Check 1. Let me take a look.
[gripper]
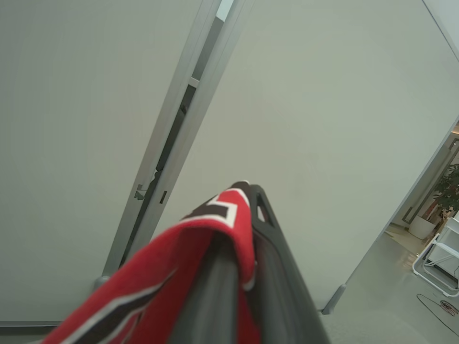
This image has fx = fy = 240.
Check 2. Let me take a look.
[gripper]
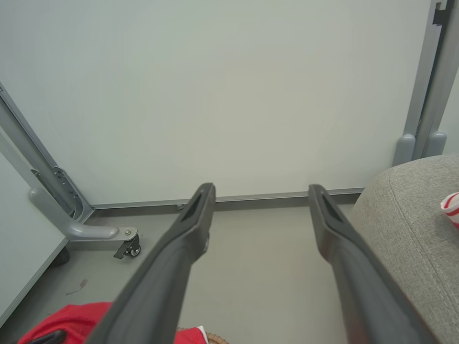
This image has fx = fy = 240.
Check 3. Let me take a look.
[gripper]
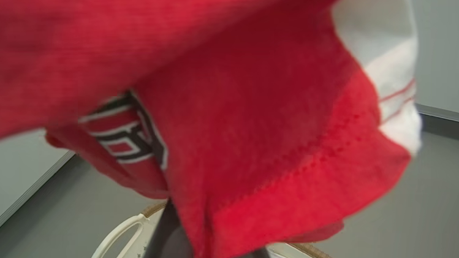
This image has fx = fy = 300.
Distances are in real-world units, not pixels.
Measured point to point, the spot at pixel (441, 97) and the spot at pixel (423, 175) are 0.142 m apart.
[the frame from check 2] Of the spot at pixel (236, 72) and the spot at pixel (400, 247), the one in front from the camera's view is the spot at pixel (400, 247).
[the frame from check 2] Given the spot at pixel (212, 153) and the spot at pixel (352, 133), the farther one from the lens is the spot at pixel (212, 153).
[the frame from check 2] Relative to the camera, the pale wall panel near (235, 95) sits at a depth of 0.521 m.
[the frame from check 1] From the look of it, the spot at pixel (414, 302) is 1.760 m from the camera.
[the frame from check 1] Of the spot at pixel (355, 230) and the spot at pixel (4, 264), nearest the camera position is the spot at pixel (4, 264).
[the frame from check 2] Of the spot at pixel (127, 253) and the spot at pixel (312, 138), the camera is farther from the spot at pixel (127, 253).
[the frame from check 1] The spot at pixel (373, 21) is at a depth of 0.578 m.
